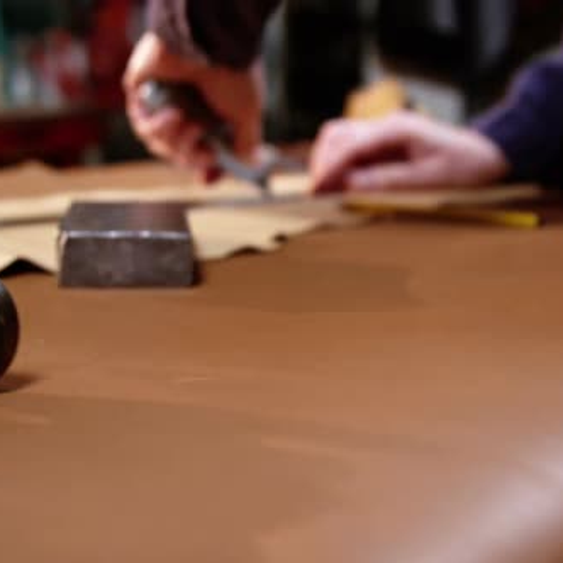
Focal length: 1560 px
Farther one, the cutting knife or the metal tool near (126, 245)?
The cutting knife.

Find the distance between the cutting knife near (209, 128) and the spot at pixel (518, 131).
27.8 cm.

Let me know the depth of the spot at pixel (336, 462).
71.5 cm.

